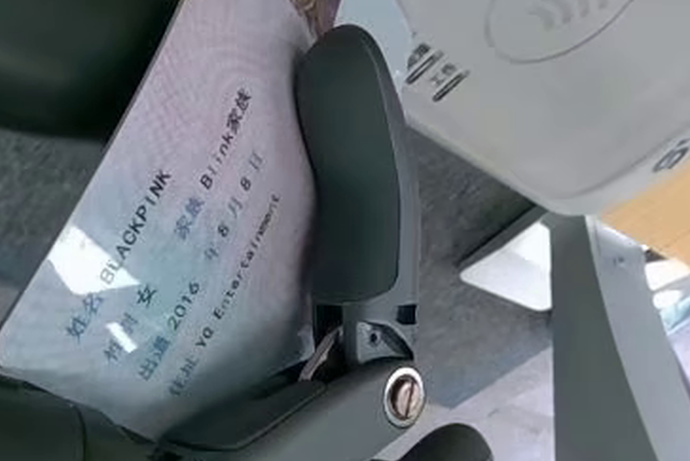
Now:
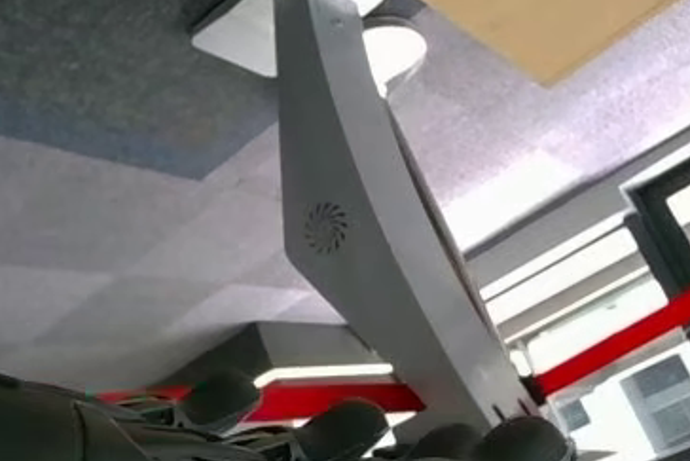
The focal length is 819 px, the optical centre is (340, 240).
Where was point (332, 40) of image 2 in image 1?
[615, 281]
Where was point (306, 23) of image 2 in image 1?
[586, 262]
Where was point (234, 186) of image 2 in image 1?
[487, 416]
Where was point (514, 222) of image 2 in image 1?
out of view
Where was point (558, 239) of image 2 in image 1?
out of view
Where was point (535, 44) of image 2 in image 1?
out of view
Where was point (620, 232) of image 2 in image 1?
out of view
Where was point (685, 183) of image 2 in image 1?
out of view
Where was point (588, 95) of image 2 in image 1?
out of view
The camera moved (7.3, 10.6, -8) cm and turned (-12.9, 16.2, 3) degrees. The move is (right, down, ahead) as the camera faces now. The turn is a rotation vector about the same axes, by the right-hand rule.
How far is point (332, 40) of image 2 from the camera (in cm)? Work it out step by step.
In image 1: (615, 281)
Lens distortion: small
Corrected for the turn = (615, 281) rotated by (12.9, -16.2, -3) degrees = (372, 89)
Shift in y = 89 − 40 = 49 px
Pixels from centre = 89 − 240 = -151 px
Depth = (focal length × move down − pixels from centre × move ahead) / shift = (819 × 10.6 − (-151) × (-8)) / 49 = (8681.4 − 1208) / 49 = 7473.4 / 49 = 152.5 cm
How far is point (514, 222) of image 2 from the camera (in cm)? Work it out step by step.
In image 1: out of view, so can't triangulate
Depth ≈ 345.4 cm
